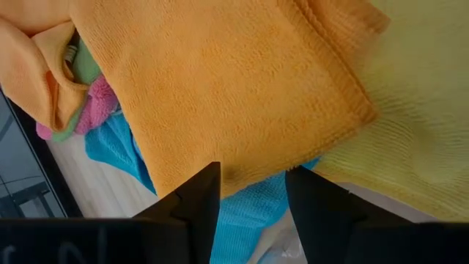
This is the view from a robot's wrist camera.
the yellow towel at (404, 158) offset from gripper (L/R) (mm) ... right: 67
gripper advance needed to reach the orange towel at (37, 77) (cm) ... 13.5
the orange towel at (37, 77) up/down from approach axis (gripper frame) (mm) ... up: 30
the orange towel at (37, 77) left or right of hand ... left
